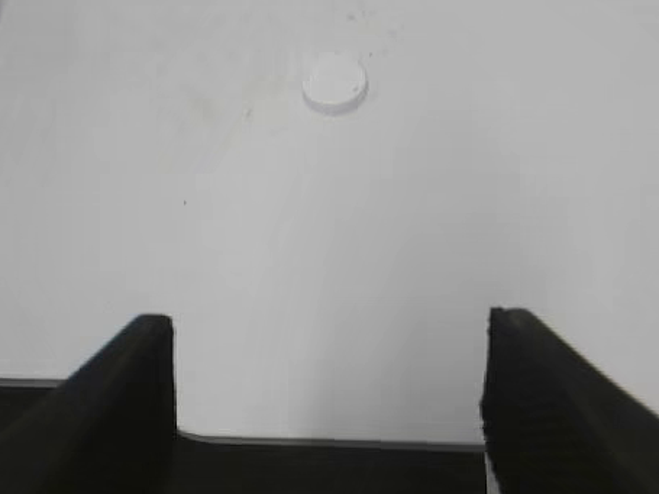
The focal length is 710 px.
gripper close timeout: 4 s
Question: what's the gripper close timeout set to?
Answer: 4 s

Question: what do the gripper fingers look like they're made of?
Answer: They look like dark plastic or rubber, but the blur makes it hard to be certain.

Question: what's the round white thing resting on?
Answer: a white flat surface

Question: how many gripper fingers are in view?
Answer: two

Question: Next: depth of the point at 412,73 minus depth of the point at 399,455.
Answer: 3.5 inches

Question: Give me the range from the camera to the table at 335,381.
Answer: 13.7 inches

